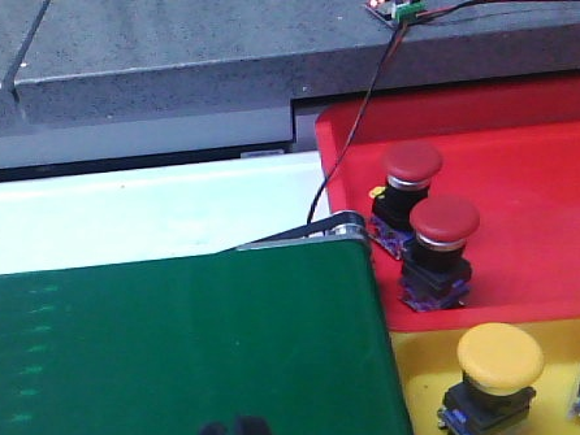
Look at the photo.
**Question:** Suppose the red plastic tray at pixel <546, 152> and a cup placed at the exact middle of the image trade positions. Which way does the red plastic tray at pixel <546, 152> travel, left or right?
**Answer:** left

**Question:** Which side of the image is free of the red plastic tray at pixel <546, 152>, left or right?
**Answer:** left

